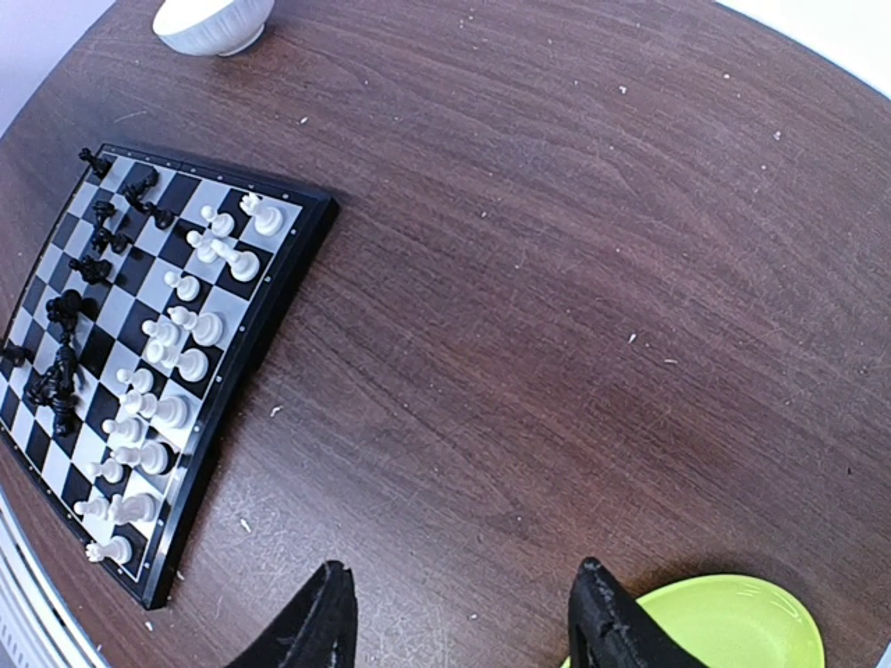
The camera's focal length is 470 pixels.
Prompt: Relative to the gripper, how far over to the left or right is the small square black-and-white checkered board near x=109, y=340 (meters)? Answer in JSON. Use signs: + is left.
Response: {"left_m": 0.237}

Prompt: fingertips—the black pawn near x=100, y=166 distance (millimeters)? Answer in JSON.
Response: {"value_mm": 427}

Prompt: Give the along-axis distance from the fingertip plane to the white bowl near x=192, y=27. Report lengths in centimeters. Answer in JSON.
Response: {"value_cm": 29.7}

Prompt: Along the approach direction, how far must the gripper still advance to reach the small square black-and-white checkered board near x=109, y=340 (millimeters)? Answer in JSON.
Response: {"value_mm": 177}

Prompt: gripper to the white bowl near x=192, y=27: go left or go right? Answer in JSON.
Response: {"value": "left"}

